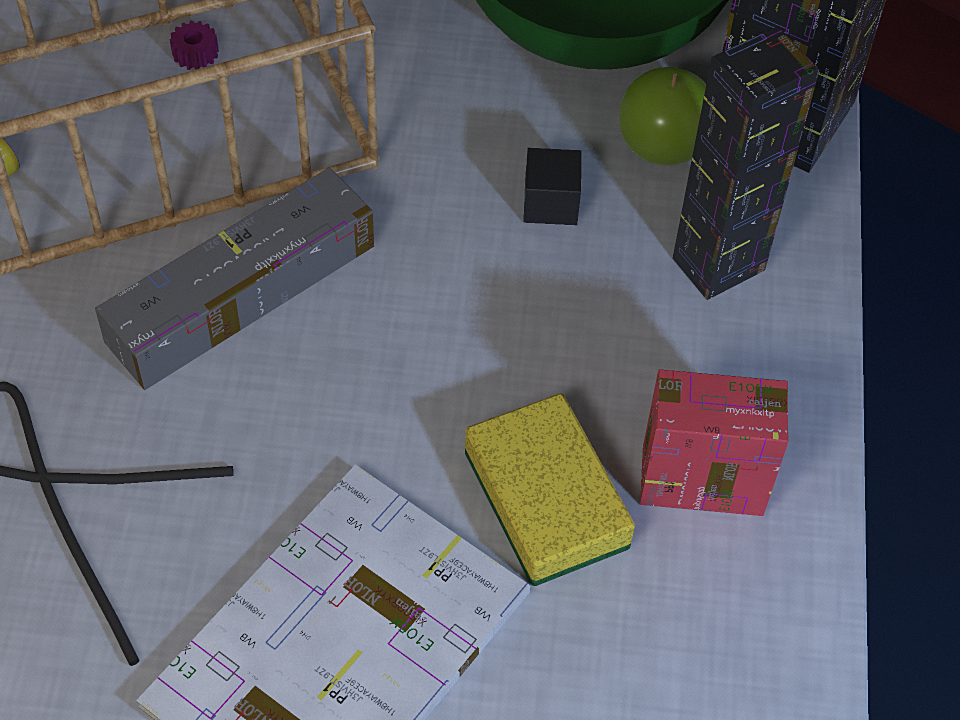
> What is the direct line distance between the point at (496, 303) and the sponge seen at (548, 489)? Tell me briefly.
153 mm or so.
> Estimate the distance between the camera and the gear seen at (194, 45). Answer in a sentence.
I'd say 1197 mm.
> what is distance of the sponge seen at (548, 489) to the camera
Tell me briefly.
About 1002 mm from the camera.
> What is the depth separation between the point at (467, 451) and the point at (696, 64), the farther of the two? Tell me briefly.
184 mm farther.
> I want to know how far the box seen at (235, 277) is from the camera. Tell me briefly.
Depth: 1064 mm.
> Which lies at a shorter distance from the camera: the point at (631, 31) or the point at (252, 531)? Answer in a sentence.
That would be the point at (252, 531).
> Quick check: how far is the point at (467, 451) from the gear seen at (194, 45)? Tell me briefly.
363 mm or so.
> Find the distance between the point at (453, 106) and the camera. Tell me briefly.
1194 mm.
